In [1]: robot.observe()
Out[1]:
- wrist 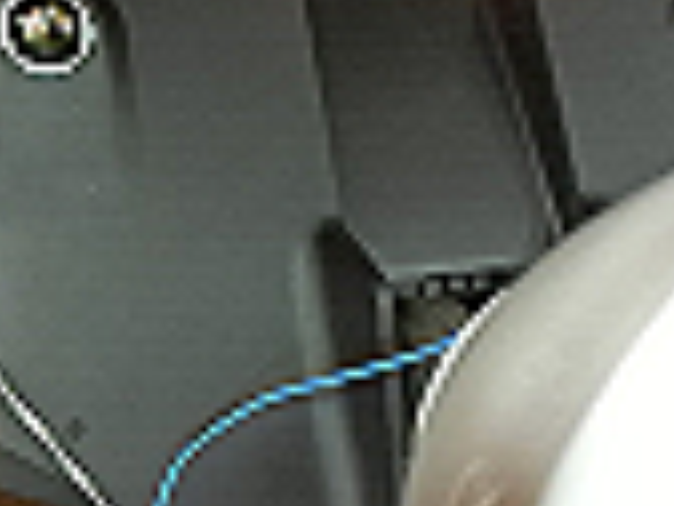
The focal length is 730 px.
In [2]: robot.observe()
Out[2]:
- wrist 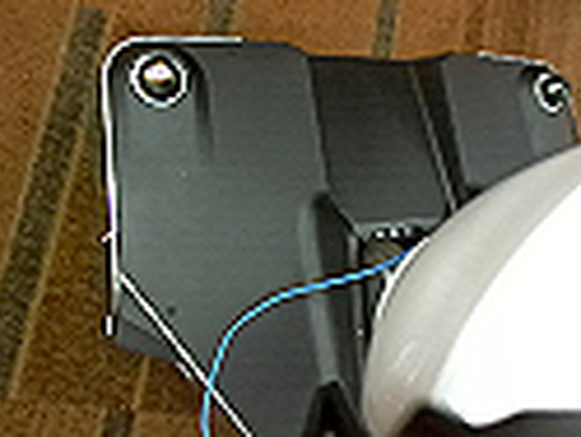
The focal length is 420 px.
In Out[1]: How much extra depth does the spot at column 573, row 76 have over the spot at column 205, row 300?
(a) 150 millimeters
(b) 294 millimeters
a
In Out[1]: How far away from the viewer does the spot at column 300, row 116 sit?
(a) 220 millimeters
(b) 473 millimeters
b
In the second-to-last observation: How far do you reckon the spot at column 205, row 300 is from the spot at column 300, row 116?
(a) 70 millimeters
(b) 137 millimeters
b
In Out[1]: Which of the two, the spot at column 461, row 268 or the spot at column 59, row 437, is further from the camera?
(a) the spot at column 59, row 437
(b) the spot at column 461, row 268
b
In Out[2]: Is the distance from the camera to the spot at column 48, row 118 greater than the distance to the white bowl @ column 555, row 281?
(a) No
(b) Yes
b
